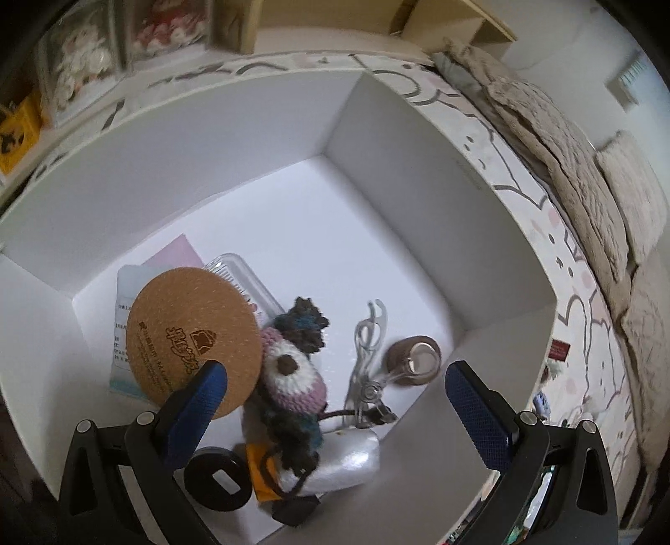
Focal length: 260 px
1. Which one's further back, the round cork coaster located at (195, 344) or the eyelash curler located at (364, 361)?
eyelash curler
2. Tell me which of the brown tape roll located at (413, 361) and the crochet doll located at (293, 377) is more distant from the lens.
brown tape roll
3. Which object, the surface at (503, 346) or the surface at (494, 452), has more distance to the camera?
surface at (503, 346)
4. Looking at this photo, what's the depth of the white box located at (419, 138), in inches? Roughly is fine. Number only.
7
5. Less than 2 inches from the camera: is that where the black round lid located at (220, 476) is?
no
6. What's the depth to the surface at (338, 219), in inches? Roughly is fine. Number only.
9
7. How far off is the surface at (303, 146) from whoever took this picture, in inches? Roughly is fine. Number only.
9
